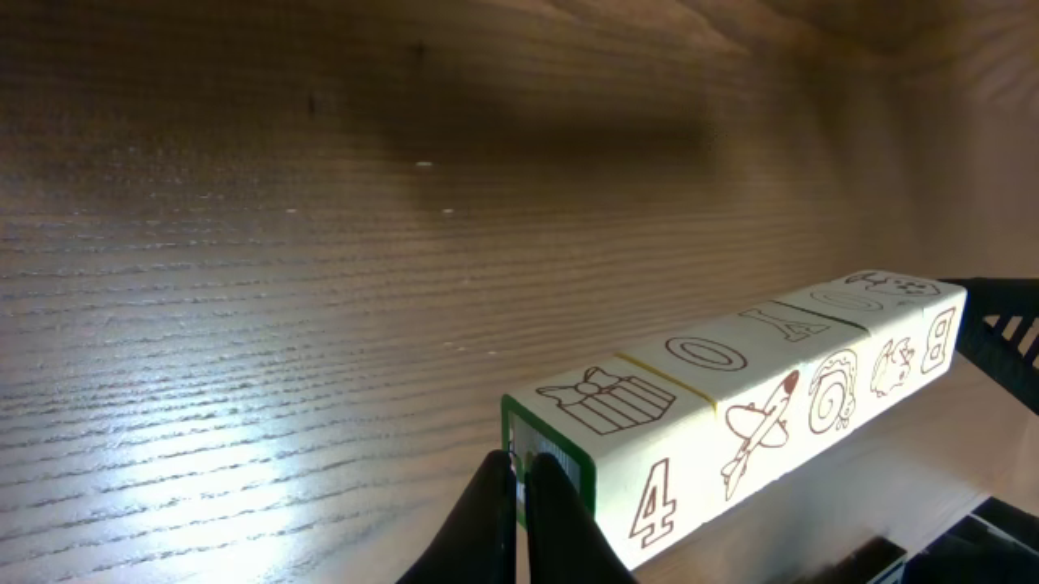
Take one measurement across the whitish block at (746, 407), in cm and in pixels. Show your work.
Real size ≈ 3.8 cm
Edges: (714, 322), (773, 478)
Size in the image = √((773 − 714)² + (478 − 322)²) = 167 px
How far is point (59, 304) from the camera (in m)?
0.131
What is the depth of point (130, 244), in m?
0.136
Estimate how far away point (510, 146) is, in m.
0.190
